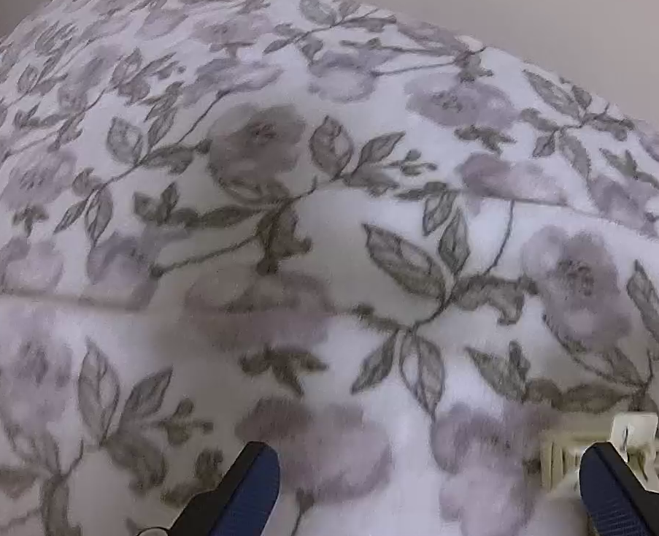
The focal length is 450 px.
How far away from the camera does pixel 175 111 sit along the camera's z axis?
0.294 meters

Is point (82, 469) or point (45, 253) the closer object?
point (82, 469)

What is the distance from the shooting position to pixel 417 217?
23.4 centimetres

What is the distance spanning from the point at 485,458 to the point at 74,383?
0.204m

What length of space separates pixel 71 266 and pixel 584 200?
0.312 meters

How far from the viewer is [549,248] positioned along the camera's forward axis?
0.722 ft

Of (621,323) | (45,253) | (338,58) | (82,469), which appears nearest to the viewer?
(82,469)

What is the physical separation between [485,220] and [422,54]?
16.6 cm

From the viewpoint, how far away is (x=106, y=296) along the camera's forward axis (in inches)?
8.88

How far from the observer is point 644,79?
269 millimetres

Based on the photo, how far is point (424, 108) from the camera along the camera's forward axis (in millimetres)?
284

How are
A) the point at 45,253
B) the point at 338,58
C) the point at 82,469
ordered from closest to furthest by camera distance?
the point at 82,469 → the point at 45,253 → the point at 338,58

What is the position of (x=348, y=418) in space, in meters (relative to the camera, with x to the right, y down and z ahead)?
(0.007, 0.065, 0.188)

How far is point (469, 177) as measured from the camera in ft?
0.829

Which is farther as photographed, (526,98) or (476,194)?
(526,98)

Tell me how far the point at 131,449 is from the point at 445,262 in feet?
0.586

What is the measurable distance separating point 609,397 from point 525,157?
15.8 centimetres

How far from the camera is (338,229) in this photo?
0.236m

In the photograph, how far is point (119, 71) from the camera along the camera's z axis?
13.05 inches

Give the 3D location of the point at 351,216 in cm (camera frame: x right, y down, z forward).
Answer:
(1.1, -2.7, 23.9)

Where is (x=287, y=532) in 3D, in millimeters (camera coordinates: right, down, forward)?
(-22, 108, 165)

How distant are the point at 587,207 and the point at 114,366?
28.0cm

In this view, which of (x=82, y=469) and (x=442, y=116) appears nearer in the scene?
(x=82, y=469)
